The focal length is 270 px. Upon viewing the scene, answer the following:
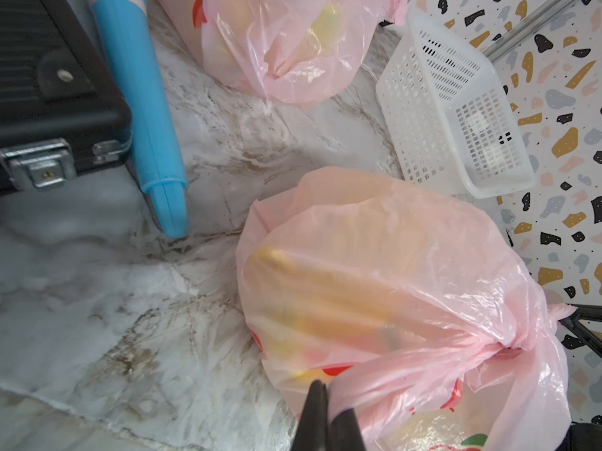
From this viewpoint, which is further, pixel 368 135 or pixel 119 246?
pixel 368 135

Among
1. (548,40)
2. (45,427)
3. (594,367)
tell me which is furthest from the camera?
(548,40)

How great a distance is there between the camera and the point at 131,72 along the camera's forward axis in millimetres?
217

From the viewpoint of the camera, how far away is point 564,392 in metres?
0.127

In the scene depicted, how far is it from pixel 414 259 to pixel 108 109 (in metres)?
0.192

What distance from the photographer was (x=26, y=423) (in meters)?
0.161

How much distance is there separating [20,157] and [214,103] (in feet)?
0.535

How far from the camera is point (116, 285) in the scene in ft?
0.655

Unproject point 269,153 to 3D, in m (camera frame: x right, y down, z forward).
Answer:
(-0.032, -0.071, 0.302)

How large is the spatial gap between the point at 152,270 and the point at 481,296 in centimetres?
22.0

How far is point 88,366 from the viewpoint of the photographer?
0.180 metres

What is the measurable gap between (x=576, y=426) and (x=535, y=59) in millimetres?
739

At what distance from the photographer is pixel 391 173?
41.8 centimetres

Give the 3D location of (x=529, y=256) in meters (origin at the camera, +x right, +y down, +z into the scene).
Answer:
(0.585, 0.074, 0.629)

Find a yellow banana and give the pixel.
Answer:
(325, 291)

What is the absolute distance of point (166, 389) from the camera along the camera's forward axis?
19.6 cm

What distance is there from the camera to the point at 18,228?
18.4 cm

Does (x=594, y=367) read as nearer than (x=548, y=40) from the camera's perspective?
Yes
